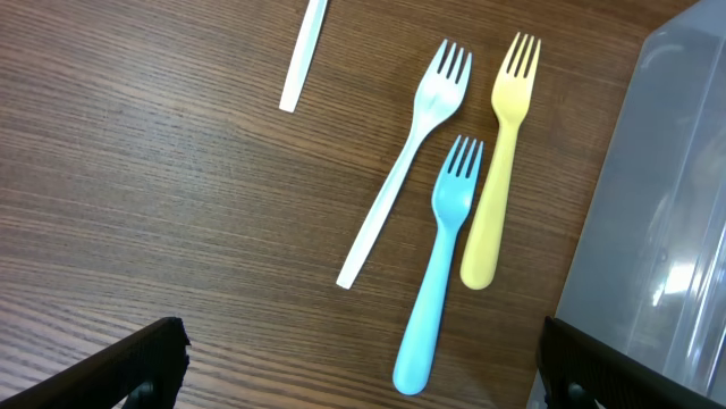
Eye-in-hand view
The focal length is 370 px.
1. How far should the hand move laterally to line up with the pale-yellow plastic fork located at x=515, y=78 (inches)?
That's 4 in to the right.
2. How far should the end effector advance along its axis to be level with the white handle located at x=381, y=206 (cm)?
Approx. 13 cm.
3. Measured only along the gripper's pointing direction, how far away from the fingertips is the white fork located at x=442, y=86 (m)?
0.16 m more.
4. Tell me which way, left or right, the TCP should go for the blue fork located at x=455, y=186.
Right, that's it.
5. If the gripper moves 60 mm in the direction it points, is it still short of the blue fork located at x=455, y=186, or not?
Yes
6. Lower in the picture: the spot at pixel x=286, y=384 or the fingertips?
In the picture, the spot at pixel x=286, y=384 appears lower than the fingertips.
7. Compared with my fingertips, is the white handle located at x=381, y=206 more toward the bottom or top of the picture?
The white handle located at x=381, y=206 is nearer the top of the picture than the fingertips.
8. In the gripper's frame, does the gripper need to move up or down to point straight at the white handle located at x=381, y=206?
Shift down.
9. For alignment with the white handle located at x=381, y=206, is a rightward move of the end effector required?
Yes
